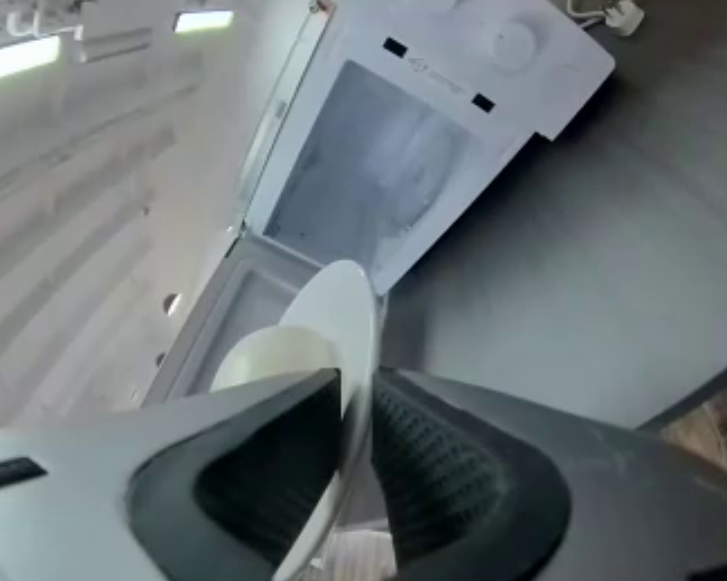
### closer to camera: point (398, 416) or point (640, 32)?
point (398, 416)

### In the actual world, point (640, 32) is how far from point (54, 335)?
6086 mm

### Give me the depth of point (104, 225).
4048 mm

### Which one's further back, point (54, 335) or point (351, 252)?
point (54, 335)

